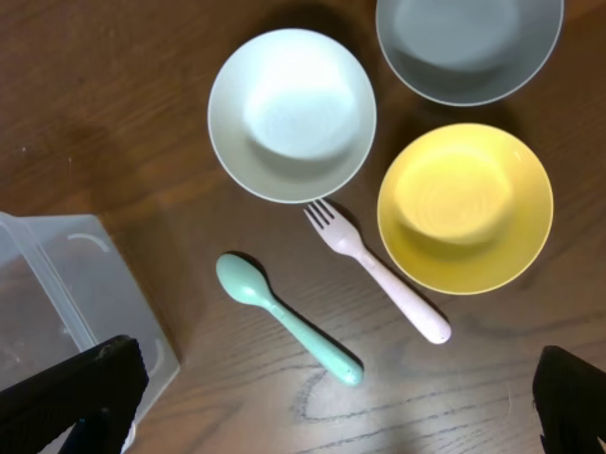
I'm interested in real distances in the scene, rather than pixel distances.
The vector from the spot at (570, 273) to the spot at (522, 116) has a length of 130mm.
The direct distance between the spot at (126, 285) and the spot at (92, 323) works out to 69mm.
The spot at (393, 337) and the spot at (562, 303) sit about 139mm from each other.
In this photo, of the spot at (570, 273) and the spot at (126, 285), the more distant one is the spot at (126, 285).
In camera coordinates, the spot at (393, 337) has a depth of 342mm.
